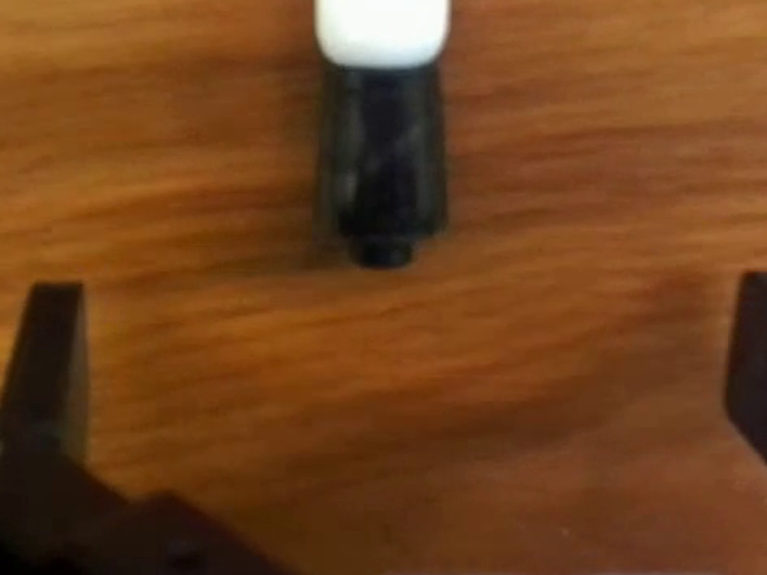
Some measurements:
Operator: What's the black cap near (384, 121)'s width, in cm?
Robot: roughly 2cm
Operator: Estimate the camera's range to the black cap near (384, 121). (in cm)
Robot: roughly 17cm
